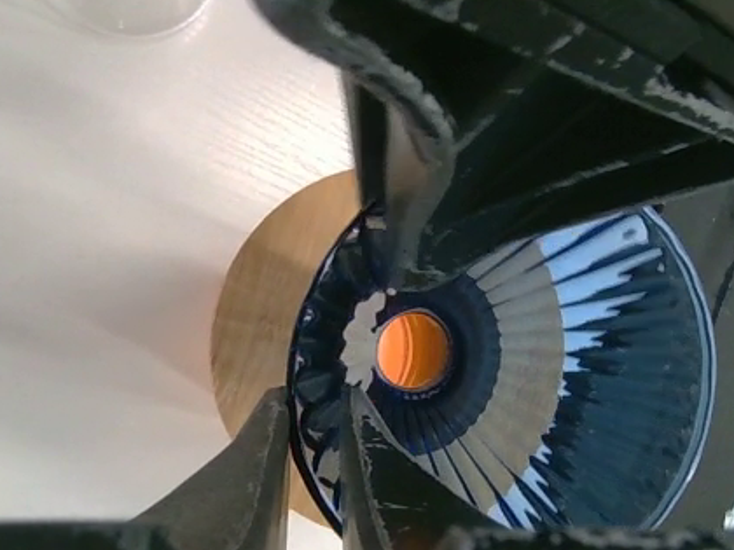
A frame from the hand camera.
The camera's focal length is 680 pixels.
Tell me the distance from the camera to the spot at (266, 206). In meters, please.
Answer:
about 0.353 m
What's the distance from my viewpoint to the spot at (140, 234) in meters?
Answer:
about 0.333 m
If I'm looking through this camera, how far away is the spot at (387, 510) in meters?
Answer:
about 0.081 m
Could you estimate how far the spot at (642, 91) is from the camera in meters?
Answer:
about 0.093 m
I want to know how far the spot at (687, 374) is from the camera. In meters, please.
Answer:
about 0.197 m
Say how far the spot at (11, 535) is from the spot at (266, 206). In meters, please.
Answer:
about 0.326 m
Who is nearer to the camera, the spot at (224, 103) or the spot at (11, 535)?
Answer:
the spot at (11, 535)
